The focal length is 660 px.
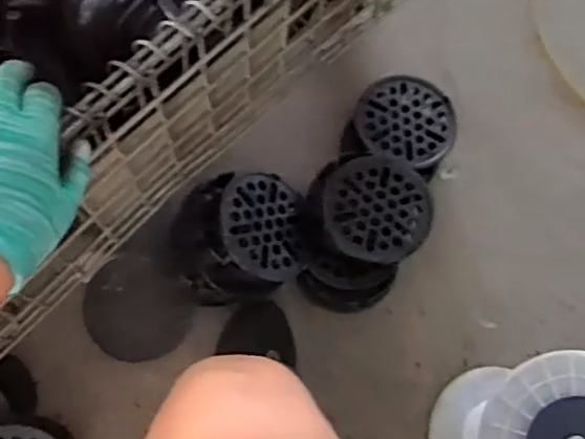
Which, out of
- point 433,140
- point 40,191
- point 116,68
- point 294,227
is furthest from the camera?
point 433,140

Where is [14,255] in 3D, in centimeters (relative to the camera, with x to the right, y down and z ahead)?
(-18.1, 2.4, 42.2)

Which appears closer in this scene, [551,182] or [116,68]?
[116,68]

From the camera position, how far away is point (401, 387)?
0.852 m

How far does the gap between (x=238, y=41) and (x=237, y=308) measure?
1.171ft

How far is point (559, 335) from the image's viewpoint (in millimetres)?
876

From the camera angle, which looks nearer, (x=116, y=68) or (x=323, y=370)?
(x=116, y=68)

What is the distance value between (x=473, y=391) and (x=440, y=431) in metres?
0.066

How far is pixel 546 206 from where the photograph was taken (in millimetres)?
910

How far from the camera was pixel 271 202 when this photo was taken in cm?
79.9

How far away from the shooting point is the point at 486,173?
0.912m

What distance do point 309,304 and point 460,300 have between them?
0.208 meters

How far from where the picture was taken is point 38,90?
0.456 m

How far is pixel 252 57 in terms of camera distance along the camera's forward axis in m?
0.631

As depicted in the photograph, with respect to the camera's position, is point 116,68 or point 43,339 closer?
point 116,68

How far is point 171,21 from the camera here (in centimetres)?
51.4

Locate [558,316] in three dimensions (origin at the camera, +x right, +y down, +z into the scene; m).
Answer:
(0.355, 0.132, 0.886)

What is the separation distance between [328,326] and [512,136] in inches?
14.18

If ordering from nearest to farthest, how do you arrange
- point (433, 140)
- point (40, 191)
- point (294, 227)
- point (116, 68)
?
point (40, 191) → point (116, 68) → point (294, 227) → point (433, 140)

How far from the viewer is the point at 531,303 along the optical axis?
0.891m

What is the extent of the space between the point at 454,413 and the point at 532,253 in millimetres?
245

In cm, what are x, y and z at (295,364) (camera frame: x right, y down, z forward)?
(0.3, 18.2, 81.4)

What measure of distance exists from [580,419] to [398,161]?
0.360m
